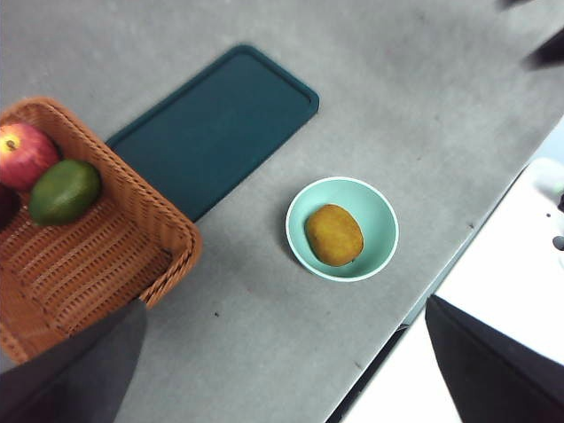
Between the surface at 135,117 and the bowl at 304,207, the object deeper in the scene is the surface at 135,117.
